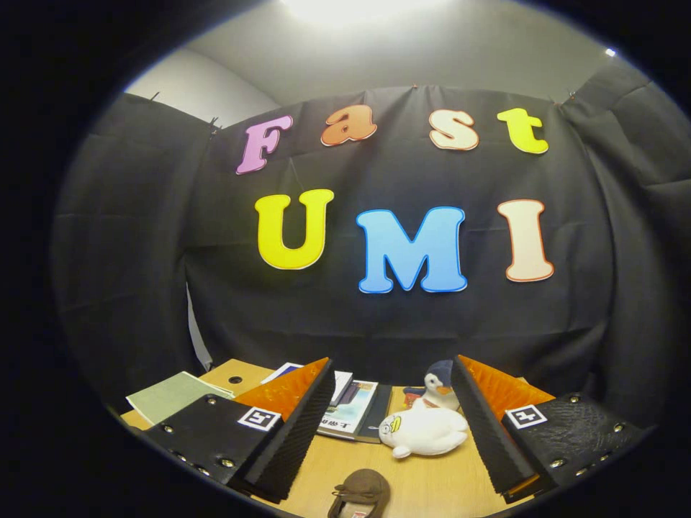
Which is nearer to us in this shot, the white plush duck at 423,432 or the small penguin plush at 440,385?
The white plush duck.
Which is farther from the spot the photo was taken from, the point at 386,150 or the point at 540,405?
The point at 386,150.
How far off is the point at 378,227 from whoever took this picture in mm? Don't use digits.
Seven hundred thirty-seven millimetres.
